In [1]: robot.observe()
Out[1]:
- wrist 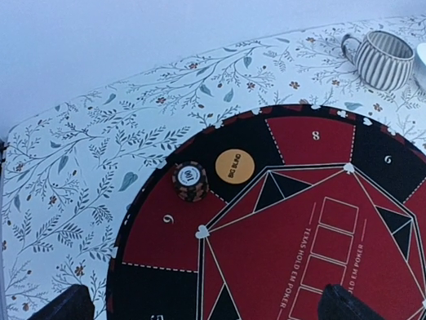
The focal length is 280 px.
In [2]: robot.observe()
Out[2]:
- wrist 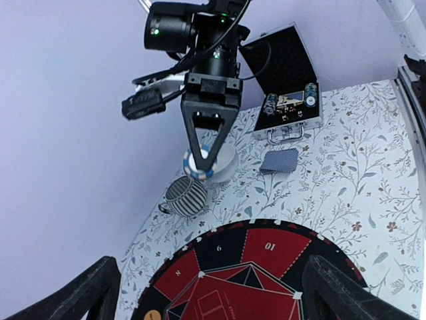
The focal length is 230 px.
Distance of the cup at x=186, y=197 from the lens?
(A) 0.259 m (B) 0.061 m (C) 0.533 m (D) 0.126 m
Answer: (C)
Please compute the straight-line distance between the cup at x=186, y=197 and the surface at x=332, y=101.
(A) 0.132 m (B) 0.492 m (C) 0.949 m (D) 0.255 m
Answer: (B)
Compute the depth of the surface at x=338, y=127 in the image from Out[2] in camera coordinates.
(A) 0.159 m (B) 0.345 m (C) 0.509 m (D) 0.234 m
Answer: (C)
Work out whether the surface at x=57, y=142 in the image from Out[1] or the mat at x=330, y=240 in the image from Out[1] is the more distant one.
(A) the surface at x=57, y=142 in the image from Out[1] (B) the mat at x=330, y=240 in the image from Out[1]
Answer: (A)
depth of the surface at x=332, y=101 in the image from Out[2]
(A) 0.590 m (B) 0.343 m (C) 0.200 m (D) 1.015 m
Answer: (A)
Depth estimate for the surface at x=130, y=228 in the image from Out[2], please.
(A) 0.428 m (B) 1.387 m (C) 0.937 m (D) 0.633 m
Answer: (D)
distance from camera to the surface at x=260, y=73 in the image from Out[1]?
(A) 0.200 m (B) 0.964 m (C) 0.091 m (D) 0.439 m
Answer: (D)
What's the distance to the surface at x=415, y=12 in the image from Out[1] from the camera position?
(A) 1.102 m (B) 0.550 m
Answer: (B)
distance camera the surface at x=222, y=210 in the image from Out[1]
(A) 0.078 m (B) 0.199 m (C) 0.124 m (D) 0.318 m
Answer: (D)
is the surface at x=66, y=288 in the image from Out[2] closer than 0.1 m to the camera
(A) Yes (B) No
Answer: (A)
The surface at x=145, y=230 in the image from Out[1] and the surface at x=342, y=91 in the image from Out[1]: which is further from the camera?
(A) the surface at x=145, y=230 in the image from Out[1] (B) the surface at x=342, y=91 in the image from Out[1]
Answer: (B)
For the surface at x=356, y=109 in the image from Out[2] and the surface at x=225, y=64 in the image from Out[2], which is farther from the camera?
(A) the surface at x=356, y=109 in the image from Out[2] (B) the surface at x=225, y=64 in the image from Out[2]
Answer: (A)
